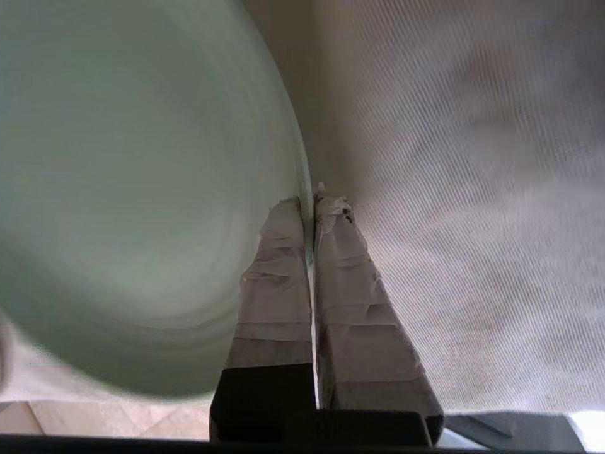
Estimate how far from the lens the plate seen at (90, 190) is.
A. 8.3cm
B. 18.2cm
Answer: B. 18.2cm
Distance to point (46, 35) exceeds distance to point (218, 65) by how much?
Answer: 2.4cm
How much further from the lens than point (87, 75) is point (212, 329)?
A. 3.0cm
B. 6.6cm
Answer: A. 3.0cm
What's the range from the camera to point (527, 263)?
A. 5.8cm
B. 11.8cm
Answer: B. 11.8cm
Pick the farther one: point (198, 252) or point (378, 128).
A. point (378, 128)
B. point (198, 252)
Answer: B. point (198, 252)
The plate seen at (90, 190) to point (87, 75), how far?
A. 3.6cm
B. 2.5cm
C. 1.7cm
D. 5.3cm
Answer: D. 5.3cm
